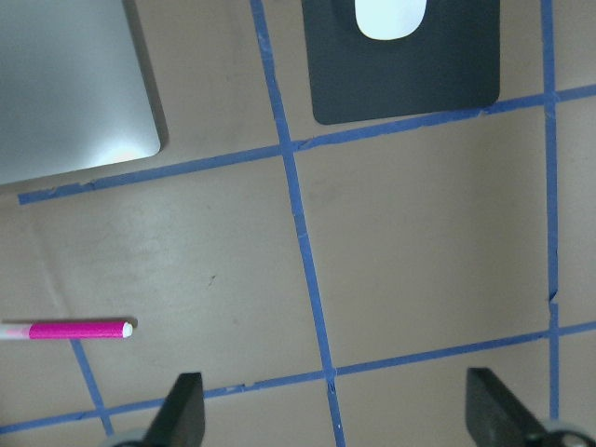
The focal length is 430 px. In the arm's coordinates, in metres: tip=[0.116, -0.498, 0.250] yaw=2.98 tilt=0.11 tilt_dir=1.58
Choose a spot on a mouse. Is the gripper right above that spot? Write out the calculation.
Mouse: at (391, 16)
Going straight down, the gripper lands at: (307, 226)
Error right in the image ≈ 0.069 m
Error up in the image ≈ 0.178 m
Image right, in the arm's axes = (cos(yaw), sin(yaw)) = (cos(2.98), sin(2.98)) = (-0.987, 0.161)
Image up, in the arm's axes = (-sin(yaw), cos(yaw)) = (-0.161, -0.987)
Move = error right × image right + error up × image up = 0.069 × (-0.987, 0.161) + 0.178 × (-0.161, -0.987) = (-0.097, -0.165) m
Goal = tip + move = (0.116, -0.498) + (-0.097, -0.165) = (0.019, -0.663) m
Distance to move = √((-0.097)² + (-0.165)²) = 0.191 m
Lined up (within 0.02 m)? 0.191 ≥ 0.02, so no
